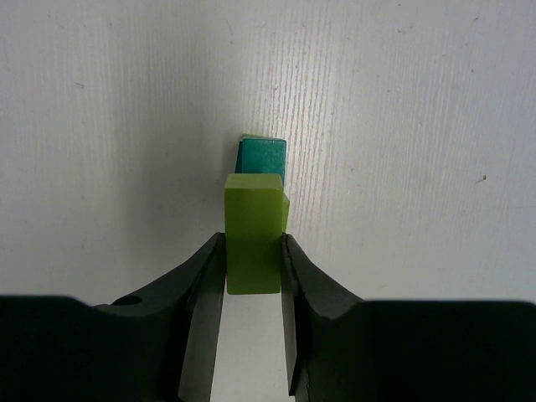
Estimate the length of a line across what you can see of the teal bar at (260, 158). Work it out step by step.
Actual size ≈ 2.9 cm
Endpoints: (237, 155), (286, 162)
Size in pixels = √((286 - 237)² + (162 - 155)²) = 49 px
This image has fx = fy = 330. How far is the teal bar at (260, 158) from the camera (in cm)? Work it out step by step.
Depth = focal length · actual size / size in pixels = 330 · 2.9 / 49 = 19.5 cm
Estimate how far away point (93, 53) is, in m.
0.23
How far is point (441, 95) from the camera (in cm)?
25.8
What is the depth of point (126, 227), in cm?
26.3
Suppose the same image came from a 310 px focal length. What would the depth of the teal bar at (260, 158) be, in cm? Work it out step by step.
Depth = focal length · actual size / size in pixels = 310 · 2.9 / 49 = 18.3 cm
